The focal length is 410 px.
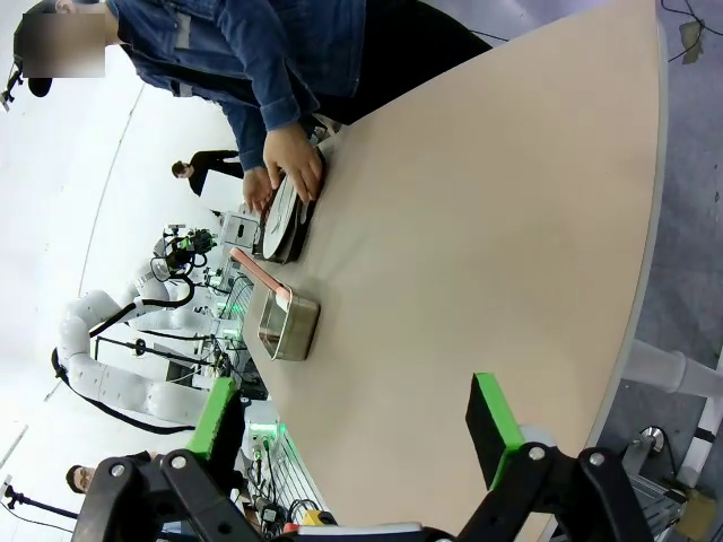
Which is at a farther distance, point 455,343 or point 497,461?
point 455,343

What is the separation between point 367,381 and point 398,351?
0.068 m

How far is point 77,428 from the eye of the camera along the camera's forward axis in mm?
3369

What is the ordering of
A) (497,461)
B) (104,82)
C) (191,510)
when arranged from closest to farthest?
(191,510), (497,461), (104,82)

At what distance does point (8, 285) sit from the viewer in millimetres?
3524

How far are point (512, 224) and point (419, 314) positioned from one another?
0.468 feet

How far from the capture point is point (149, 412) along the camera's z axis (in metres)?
0.996

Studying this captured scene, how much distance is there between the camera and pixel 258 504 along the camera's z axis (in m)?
1.056

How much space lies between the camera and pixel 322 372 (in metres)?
0.609

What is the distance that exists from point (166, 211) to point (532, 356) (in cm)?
490.0

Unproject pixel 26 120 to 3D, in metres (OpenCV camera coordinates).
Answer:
(-4.006, -1.884, 3.414)

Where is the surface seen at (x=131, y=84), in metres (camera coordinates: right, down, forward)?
(-2.822, -2.370, 4.047)

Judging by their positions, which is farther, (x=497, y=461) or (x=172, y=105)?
(x=172, y=105)

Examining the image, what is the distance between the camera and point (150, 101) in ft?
13.753

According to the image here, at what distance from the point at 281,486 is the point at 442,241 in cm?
92.0

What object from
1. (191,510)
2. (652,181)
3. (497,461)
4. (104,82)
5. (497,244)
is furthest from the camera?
(104,82)

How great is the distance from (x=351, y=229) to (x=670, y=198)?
932 mm

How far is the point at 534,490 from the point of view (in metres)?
0.079

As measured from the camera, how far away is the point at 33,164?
354.5 cm

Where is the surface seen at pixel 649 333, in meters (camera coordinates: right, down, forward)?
(0.760, 0.147, 0.897)

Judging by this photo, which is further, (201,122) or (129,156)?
(201,122)

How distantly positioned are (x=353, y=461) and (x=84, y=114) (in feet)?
16.918

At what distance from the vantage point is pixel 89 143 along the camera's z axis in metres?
3.875
